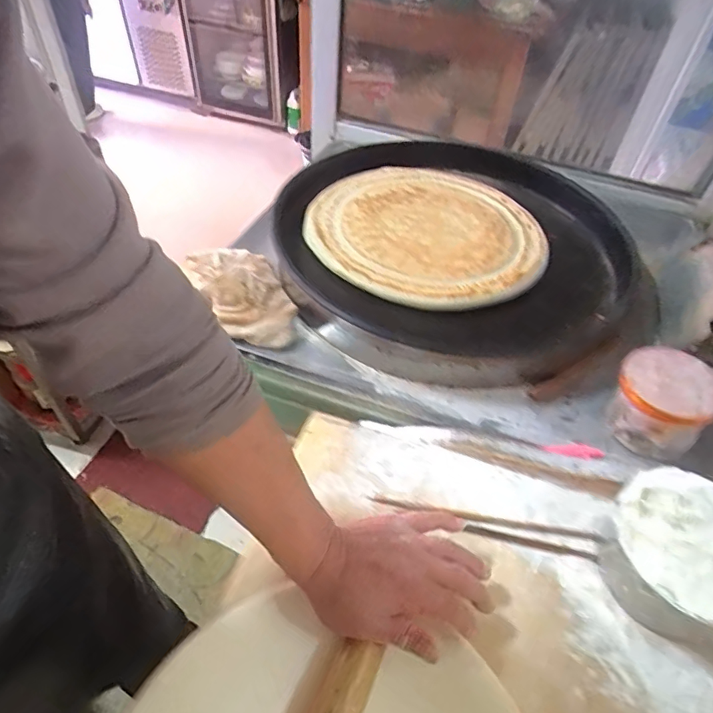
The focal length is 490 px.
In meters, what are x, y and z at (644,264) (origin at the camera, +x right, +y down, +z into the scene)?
(0.440, -0.141, 0.754)

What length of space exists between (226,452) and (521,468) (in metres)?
0.328

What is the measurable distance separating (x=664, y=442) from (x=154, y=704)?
54.2cm

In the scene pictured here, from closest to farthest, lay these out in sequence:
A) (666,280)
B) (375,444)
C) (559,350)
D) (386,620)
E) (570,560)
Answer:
(386,620)
(570,560)
(375,444)
(559,350)
(666,280)

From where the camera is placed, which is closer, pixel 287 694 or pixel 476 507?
pixel 287 694

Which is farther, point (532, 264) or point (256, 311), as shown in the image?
point (532, 264)

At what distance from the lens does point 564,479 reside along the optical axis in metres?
0.517

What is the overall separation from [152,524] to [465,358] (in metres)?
1.041

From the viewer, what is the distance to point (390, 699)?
0.403 meters

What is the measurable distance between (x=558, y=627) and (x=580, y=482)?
0.142 m

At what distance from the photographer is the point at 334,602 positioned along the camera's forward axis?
0.386 meters

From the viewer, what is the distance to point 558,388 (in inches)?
24.50

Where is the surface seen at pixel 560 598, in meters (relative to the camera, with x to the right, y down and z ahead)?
(0.188, 0.222, 0.452)

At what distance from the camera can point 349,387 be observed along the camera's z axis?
0.615m

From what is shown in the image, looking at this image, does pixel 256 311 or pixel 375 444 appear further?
pixel 256 311

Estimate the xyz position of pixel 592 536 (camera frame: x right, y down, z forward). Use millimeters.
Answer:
(234, 178, 488)

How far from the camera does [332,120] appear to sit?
1081 millimetres

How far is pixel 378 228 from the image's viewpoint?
0.784 metres

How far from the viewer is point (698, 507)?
43.7 centimetres

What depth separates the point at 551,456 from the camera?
52.1 centimetres

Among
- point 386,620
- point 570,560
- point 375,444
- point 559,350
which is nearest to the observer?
point 386,620

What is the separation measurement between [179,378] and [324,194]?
0.593 metres

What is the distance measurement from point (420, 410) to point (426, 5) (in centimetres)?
231.4
